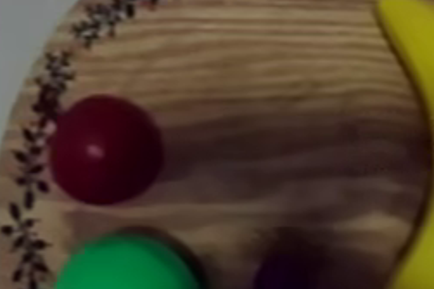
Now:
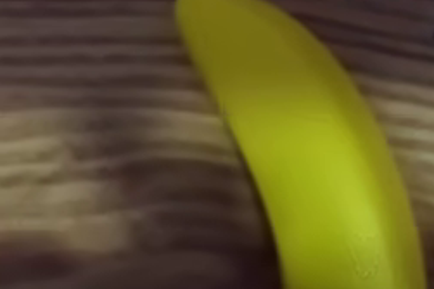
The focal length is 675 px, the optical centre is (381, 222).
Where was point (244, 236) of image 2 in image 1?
[413, 132]
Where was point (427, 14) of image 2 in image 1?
out of view
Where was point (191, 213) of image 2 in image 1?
[381, 118]
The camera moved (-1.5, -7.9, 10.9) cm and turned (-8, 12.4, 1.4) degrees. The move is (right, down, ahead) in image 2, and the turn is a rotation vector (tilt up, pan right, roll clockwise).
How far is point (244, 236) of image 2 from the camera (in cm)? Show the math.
Match in image 1: (413, 132)
Lens distortion: small
With the camera's turn undone = (413, 132) rotated by (8, -12.4, -1.4) degrees = (261, 32)
Parallax in y = 32 - 236 = -204 px
Pixels from centre = 32 - 222 = -190 px
Depth = (focal length * move down - pixels from centre * move ahead) / parallax = (675 * (-7.9) - (-190) * 10.9) / (-204) = (-5332.5 - (-2071)) / (-204) = -3261.5 / (-204) = 16.0 cm
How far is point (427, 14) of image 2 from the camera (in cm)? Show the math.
Match in image 1: out of view, so can't triangulate
Depth ≈ 15.5 cm
